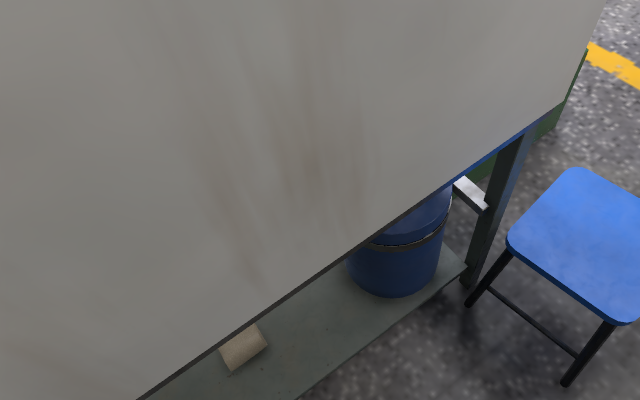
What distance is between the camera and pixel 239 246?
1.638 ft

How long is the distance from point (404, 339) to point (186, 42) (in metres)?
1.245

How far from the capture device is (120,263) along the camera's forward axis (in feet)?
1.338

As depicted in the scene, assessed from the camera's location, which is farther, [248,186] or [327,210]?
[327,210]

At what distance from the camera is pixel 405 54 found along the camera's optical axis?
1.460 feet

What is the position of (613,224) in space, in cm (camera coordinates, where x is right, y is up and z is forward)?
(66.4, -5.5, 104.6)

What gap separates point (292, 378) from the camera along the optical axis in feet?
4.023

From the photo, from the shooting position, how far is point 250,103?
37.1cm

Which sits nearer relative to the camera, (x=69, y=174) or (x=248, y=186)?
(x=69, y=174)

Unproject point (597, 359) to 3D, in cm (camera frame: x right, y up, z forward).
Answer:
(77.2, -44.4, 128.5)

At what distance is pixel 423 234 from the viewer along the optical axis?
3.368ft

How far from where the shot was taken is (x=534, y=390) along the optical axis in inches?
49.74

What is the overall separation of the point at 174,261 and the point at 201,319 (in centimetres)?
13.5

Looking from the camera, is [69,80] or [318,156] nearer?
[69,80]

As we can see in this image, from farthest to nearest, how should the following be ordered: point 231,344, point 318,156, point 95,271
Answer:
point 231,344, point 318,156, point 95,271

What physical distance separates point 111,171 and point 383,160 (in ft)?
1.043

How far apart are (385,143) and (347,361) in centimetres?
87.3

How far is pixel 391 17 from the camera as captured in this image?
400mm

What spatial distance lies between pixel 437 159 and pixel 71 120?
474 mm

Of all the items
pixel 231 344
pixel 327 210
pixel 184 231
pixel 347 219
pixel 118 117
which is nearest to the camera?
pixel 118 117

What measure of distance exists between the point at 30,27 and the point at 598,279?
1.081 m

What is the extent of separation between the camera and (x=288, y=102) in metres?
0.396

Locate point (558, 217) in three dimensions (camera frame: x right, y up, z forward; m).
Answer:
(0.553, -0.041, 1.072)
